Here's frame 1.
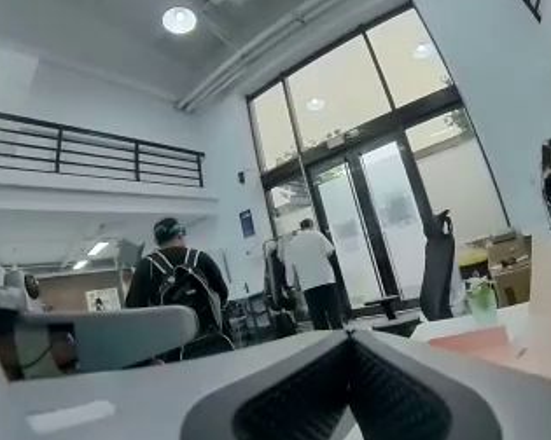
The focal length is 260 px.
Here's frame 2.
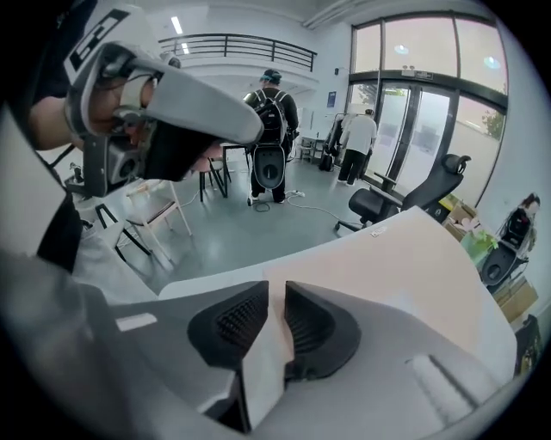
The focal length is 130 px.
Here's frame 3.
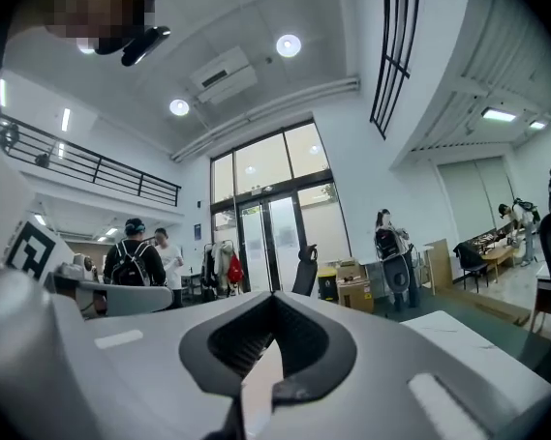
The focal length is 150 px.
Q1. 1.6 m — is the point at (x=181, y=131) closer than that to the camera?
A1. No

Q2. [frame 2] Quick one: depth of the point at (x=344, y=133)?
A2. About 2.28 m

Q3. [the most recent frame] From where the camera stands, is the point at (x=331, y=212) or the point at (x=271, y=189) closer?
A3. The point at (x=331, y=212)

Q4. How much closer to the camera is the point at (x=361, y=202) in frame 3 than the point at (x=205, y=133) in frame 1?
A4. 2.64 m

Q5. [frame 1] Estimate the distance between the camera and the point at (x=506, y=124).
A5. About 2.02 m

